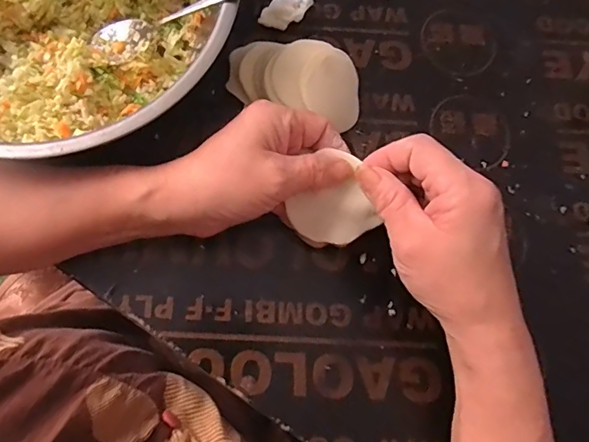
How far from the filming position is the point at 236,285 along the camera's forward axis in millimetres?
329

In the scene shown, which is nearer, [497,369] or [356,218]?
[497,369]

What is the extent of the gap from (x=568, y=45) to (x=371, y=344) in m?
0.30

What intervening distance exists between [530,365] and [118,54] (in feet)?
1.05

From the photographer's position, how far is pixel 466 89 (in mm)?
389

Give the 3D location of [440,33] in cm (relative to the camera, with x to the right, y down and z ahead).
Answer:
(11.9, -15.9, 39.4)

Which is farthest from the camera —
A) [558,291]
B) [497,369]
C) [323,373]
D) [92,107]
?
[558,291]

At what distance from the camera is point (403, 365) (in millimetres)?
338

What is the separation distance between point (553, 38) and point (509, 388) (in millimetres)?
298

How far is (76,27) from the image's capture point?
1.039 ft

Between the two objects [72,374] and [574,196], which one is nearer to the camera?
[72,374]

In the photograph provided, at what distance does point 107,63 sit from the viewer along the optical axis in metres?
0.31

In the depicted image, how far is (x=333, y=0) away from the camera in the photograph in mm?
385

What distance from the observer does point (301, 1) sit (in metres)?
0.37

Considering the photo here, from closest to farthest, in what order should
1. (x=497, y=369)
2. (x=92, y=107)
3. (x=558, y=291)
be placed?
(x=497, y=369)
(x=92, y=107)
(x=558, y=291)

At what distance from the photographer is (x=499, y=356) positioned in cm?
26.8

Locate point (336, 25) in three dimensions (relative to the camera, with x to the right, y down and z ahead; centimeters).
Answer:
(3.4, -16.5, 38.1)

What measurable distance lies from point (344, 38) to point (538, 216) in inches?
7.85

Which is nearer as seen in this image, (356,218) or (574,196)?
(356,218)

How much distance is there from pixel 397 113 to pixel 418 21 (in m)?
0.09

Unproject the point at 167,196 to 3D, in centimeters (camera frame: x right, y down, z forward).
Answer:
(-7.4, -1.5, 25.7)

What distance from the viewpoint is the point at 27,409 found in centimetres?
21.3

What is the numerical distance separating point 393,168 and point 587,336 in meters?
0.19
